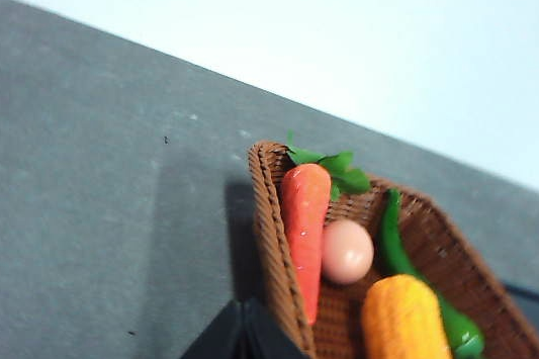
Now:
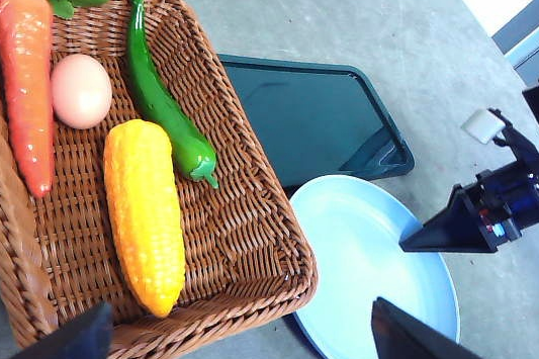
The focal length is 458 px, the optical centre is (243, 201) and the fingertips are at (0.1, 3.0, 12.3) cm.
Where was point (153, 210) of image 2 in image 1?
out of view
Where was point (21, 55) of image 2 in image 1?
[306, 208]
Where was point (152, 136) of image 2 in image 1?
[422, 291]
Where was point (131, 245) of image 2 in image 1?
out of view
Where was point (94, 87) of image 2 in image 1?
[359, 247]
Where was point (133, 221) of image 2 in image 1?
out of view
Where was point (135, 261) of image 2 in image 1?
out of view
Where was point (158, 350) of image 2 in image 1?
out of view
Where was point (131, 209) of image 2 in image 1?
[407, 355]
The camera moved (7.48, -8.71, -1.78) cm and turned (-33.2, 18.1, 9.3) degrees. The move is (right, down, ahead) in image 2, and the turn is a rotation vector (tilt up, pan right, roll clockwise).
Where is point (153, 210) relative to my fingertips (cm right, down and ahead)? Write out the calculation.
Same point in image 1: out of view, so can't triangulate
Depth by eye: about 29.3 cm
Right of the camera = (x - centre x) * depth / focal length = (153 - 243) * 29.3 / 458 = -5.8 cm
Down from the camera = (y - centre y) * depth / focal length = (210 - 201) * 29.3 / 458 = 0.6 cm
Offset = (right, down, depth) - fingertips = (-5.8, 0.6, 29.3) - (0.1, 3.0, 12.3) = (-5.9, -2.4, 17.0) cm
Between the fingers? no
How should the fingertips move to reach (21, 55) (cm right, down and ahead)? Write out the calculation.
Same point in image 1: (306, 208)
Lens distortion: small
Corrected for the turn = (306, 208) rotated by (33.2, -18.1, -9.3) degrees = (129, -91)
Parallax in y = -91 - 55 = -146 px
Pixels from centre = -91 - 201 = -292 px
Depth = (focal length * move down - pixels from centre * move ahead) / parallax = (458 * (-8.71) - (-292) * (-1.78)) / (-146) = (-3989.18 - 519.76) / (-146) = -4508.94 / (-146) = 30.9 cm
Right of the camera: about -14.8 cm
Down from the camera: about -9.8 cm
Offset = (right, down, depth) - fingertips = (-14.8, -9.8, 30.9) - (0.1, 3.0, 12.3) = (-14.9, -12.8, 18.6) cm
Between the fingers? no
